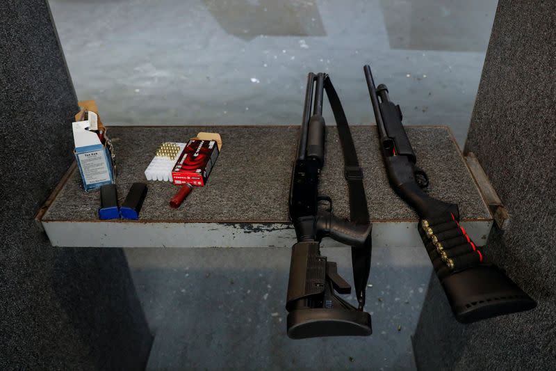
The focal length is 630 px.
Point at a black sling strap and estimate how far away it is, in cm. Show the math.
Location: (353, 191)
Edge pixels: (328, 76), (361, 308)
Span in pixels = √((361 − 328)² + (308 − 76)²) = 234 px
Real span ≈ 44.2 cm
Distance from the camera = focal length × real span / span in pixels = 630 × 44.2 / 234 = 119.0 cm
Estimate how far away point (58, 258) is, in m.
1.245
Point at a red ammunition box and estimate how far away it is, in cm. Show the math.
Location: (195, 162)
Edge pixels: (178, 184), (213, 140)
Span in pixels = √((213 − 178)² + (184 − 140)²) = 56 px
Real span ≈ 10.9 cm
Distance from the camera = focal length × real span / span in pixels = 630 × 10.9 / 56 = 122.6 cm
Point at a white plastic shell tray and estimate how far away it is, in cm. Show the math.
Location: (162, 166)
Edge pixels: (146, 179), (185, 144)
Span in pixels = √((185 − 146)² + (179 − 144)²) = 52 px
Real span ≈ 10.5 cm
Distance from the camera = focal length × real span / span in pixels = 630 × 10.5 / 52 = 127.2 cm
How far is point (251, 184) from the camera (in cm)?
125.1
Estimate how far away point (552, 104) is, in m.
1.004
